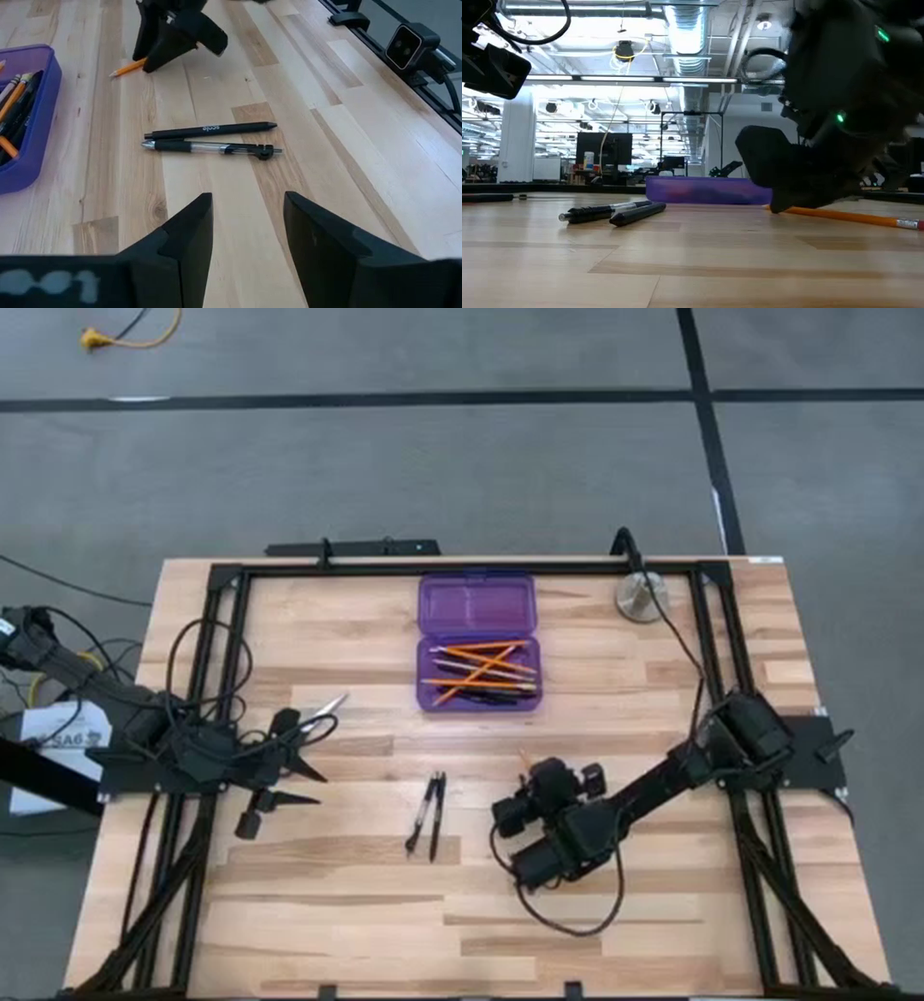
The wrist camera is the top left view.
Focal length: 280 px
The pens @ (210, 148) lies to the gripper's left.
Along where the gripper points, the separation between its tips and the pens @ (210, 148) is 0.178 m.
